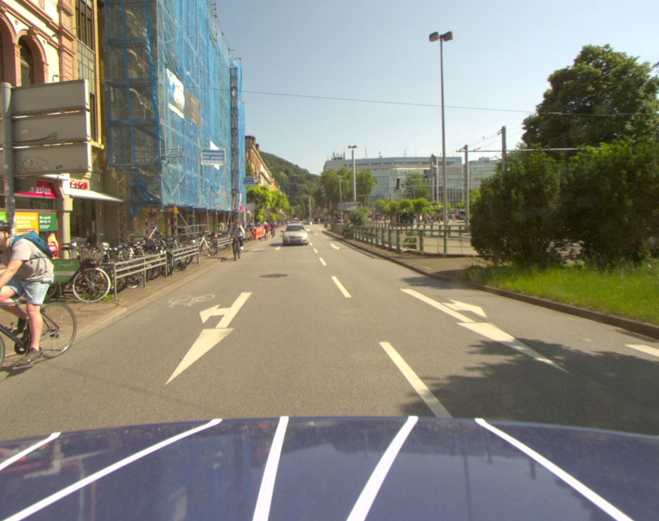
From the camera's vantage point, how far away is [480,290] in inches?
359

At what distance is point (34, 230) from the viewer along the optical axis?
11.2 meters

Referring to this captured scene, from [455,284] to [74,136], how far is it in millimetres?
9102

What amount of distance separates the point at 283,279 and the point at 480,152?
15.1m

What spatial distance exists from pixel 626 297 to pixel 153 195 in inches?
715

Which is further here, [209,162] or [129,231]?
[209,162]

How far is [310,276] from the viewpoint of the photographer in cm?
1142

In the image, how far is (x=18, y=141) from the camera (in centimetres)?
644

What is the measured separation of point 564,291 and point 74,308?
9.53m

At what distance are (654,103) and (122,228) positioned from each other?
3710cm

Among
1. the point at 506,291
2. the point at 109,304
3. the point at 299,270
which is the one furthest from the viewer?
the point at 299,270

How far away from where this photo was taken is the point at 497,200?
33.6ft

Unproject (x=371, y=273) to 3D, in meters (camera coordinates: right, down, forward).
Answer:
(1.20, 0.38, 12.30)

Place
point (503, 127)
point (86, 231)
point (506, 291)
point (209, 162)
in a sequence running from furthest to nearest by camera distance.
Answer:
point (503, 127) > point (209, 162) > point (86, 231) > point (506, 291)

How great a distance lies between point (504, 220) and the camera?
9777mm

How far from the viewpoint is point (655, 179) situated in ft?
29.5

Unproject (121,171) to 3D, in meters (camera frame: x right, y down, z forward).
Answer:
(-10.47, -4.44, 17.56)

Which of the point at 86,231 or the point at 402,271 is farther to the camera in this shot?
the point at 86,231

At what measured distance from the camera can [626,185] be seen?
29.2 feet

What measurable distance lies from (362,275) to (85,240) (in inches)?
519

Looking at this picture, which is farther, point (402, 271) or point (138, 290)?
point (402, 271)

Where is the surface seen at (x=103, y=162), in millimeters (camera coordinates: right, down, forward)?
(-11302, -4825, 17333)

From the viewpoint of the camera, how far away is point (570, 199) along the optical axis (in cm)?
952
